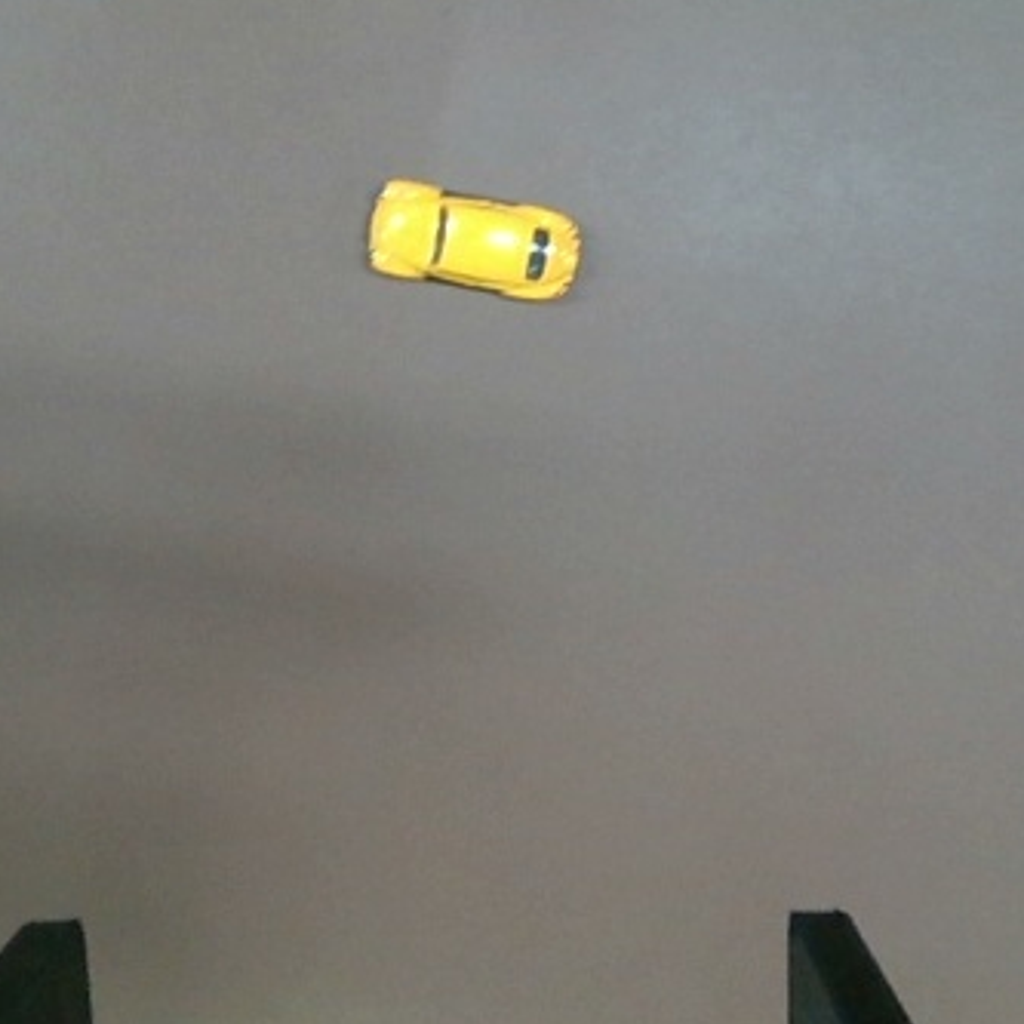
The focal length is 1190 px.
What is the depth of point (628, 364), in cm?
63.1
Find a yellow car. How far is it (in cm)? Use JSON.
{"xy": [518, 250], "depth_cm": 58.2}
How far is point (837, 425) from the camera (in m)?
0.634
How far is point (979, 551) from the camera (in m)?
0.645
